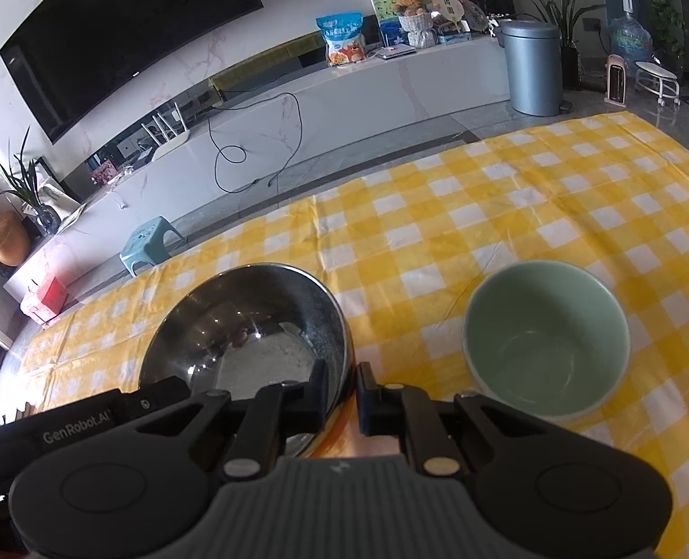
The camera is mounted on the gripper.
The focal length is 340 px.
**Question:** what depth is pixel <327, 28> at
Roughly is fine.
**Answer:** 1.18 m.

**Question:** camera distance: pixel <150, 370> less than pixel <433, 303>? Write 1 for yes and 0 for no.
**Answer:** 1

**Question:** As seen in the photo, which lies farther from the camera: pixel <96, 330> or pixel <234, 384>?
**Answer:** Pixel <96, 330>.

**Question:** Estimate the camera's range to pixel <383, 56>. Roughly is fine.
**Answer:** 1.19 m.

